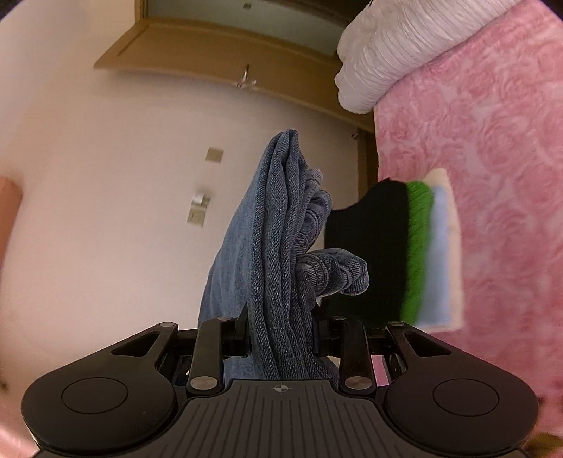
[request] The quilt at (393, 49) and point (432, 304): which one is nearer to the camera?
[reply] point (432, 304)
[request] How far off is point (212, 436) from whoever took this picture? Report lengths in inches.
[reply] 1.6 in
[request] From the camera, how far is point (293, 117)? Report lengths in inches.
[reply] 68.2 in
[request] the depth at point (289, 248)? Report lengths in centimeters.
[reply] 12.0 cm
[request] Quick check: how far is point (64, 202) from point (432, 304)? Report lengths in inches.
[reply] 69.7 in
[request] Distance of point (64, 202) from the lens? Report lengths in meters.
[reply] 1.179 m
